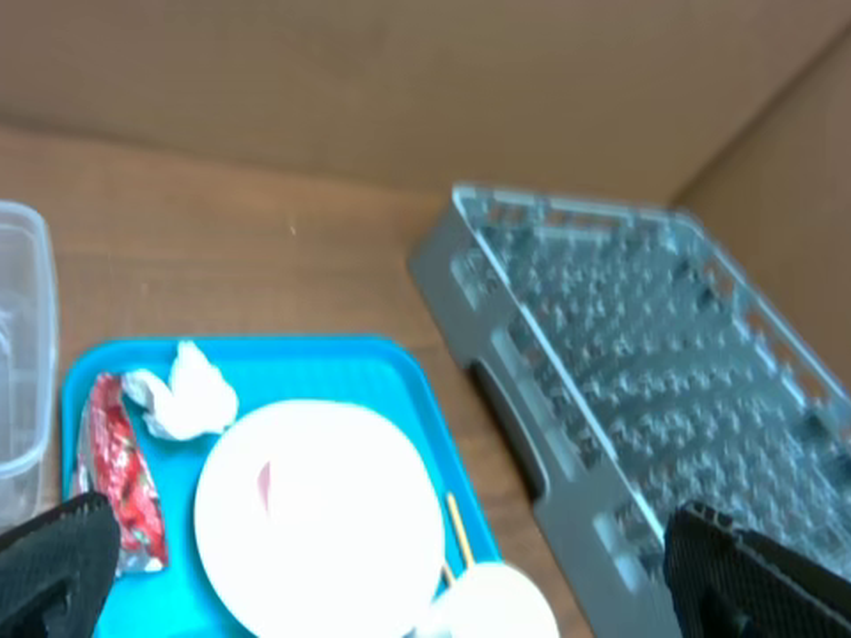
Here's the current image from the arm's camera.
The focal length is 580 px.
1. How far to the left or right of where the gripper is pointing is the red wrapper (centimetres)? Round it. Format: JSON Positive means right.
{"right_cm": -18}
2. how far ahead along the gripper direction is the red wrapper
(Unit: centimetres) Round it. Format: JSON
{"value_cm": 21}
